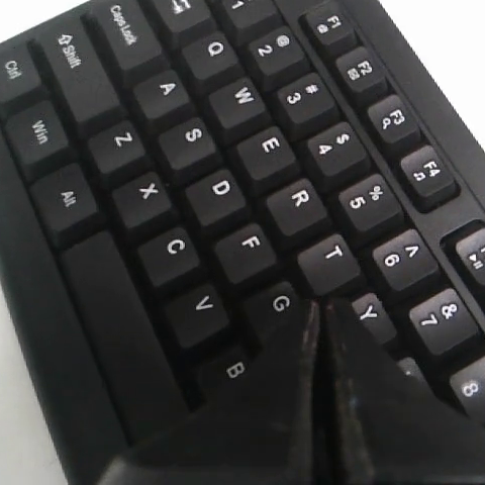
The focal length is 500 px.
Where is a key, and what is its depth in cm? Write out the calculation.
Pixel: (66, 204)
Opposite edges: (50, 175), (82, 239)
Size in pixels = sqrt((82 - 50)**2 + (239 - 175)**2) = 72 px
Real size ~ 2.2 cm
Depth = focal length * real size / size in pixels = 500 * 2.2 / 72 = 15.3 cm
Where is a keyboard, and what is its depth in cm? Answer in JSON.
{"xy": [214, 164], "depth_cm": 14.8}
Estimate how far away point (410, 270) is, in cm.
13.5
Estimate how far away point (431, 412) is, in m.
0.069
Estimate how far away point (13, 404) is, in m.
0.148
